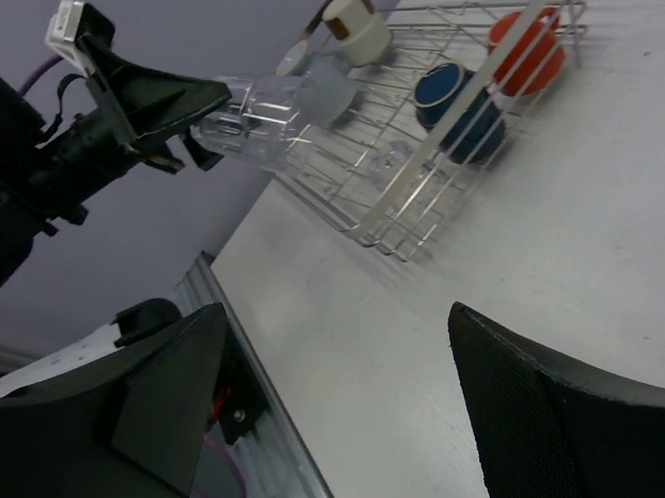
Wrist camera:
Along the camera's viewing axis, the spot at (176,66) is 25.2 inches out.
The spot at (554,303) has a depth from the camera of 12.4 inches.
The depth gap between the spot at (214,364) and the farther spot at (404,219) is 13.1 inches.
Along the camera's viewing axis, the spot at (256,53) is 26.9 inches out.
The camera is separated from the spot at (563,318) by 12.1 inches.
